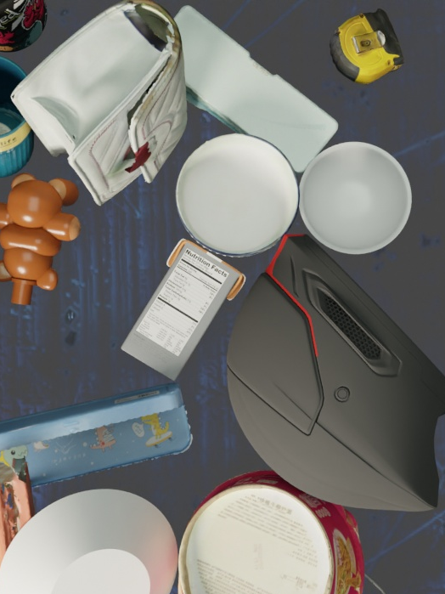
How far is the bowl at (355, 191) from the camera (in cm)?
77.7
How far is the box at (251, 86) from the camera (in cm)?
78.1
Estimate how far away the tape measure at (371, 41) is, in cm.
78.8
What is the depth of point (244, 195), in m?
0.735
